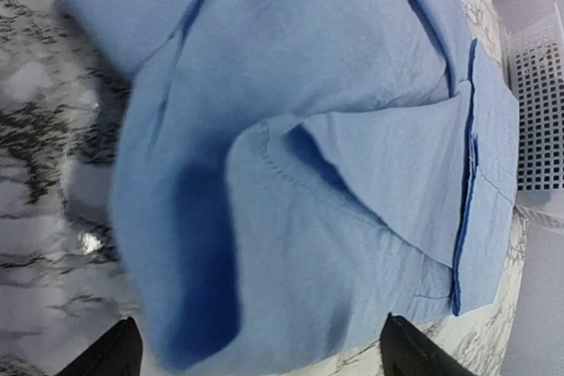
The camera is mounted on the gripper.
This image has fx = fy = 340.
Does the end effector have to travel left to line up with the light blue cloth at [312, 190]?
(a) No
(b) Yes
a
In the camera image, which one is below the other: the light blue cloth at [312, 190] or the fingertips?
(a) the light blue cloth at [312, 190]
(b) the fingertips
b
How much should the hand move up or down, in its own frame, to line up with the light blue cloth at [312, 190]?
0.8 inches up
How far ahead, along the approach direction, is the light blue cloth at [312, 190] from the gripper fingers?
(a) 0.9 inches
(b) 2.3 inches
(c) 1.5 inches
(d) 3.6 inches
b
